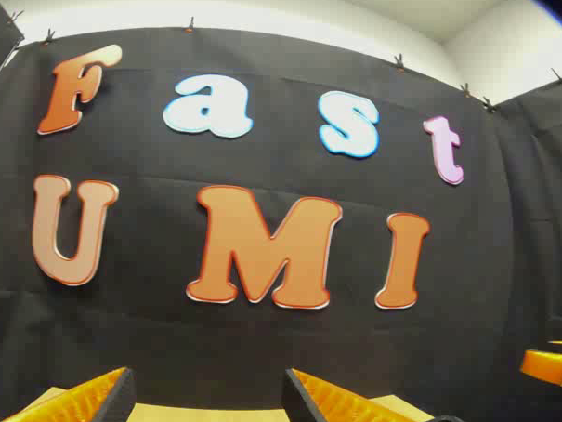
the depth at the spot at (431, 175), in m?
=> About 1.021 m
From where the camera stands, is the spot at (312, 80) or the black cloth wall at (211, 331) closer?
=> The black cloth wall at (211, 331)
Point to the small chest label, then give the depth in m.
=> Not in this picture
